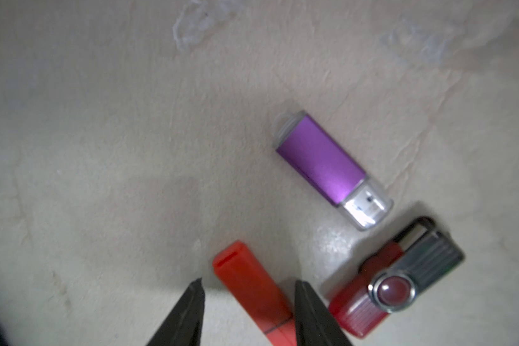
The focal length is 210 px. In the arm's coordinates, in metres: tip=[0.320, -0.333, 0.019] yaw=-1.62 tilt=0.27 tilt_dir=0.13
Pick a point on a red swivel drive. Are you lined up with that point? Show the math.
Red swivel drive: at (417, 267)
Going straight down, the gripper lands at: (252, 292)
Offset right in the image ~ 0.061 m
Offset up in the image ~ 0.021 m
Image right, in the arm's axes = (cos(yaw), sin(yaw)) = (cos(-1.62), sin(-1.62)) = (-0.049, -0.999)
Image up, in the arm's axes = (-sin(yaw), cos(yaw)) = (0.999, -0.049)
Move = offset right * image right + offset up * image up = 0.061 * (-0.049, -0.999) + 0.021 * (0.999, -0.049) = (0.018, -0.062) m
Target = tip + move = (0.320, -0.333) + (0.018, -0.062) = (0.338, -0.395) m
Length of the move = sqrt(0.018**2 + (-0.062)**2) = 0.065 m
Lined up (within 0.02 m)? 0.065 >= 0.02, so no
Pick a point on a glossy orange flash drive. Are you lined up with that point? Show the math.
Glossy orange flash drive: at (253, 296)
Going straight down, the gripper lands at: (252, 292)
Offset right in the image ~ 0.001 m
Offset up in the image ~ 0.003 m
Image right, in the arm's axes = (cos(yaw), sin(yaw)) = (cos(-1.62), sin(-1.62)) = (-0.049, -0.999)
Image up, in the arm's axes = (-sin(yaw), cos(yaw)) = (0.999, -0.049)
Move = offset right * image right + offset up * image up = 0.001 * (-0.049, -0.999) + 0.003 * (0.999, -0.049) = (0.003, -0.001) m
Target = tip + move = (0.320, -0.333) + (0.003, -0.001) = (0.323, -0.334) m
Length of the move = sqrt(0.003**2 + (-0.001)**2) = 0.003 m
Lined up (within 0.02 m)? 0.003 < 0.02, so yes
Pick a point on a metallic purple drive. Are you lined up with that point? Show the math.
Metallic purple drive: at (321, 159)
Going straight down, the gripper lands at: (252, 292)
Offset right in the image ~ 0.026 m
Offset up in the image ~ 0.057 m
Image right, in the arm's axes = (cos(yaw), sin(yaw)) = (cos(-1.62), sin(-1.62)) = (-0.049, -0.999)
Image up, in the arm's axes = (-sin(yaw), cos(yaw)) = (0.999, -0.049)
Move = offset right * image right + offset up * image up = 0.026 * (-0.049, -0.999) + 0.057 * (0.999, -0.049) = (0.056, -0.029) m
Target = tip + move = (0.320, -0.333) + (0.056, -0.029) = (0.376, -0.362) m
Length of the move = sqrt(0.056**2 + (-0.029)**2) = 0.063 m
Lined up (within 0.02 m)? 0.063 >= 0.02, so no
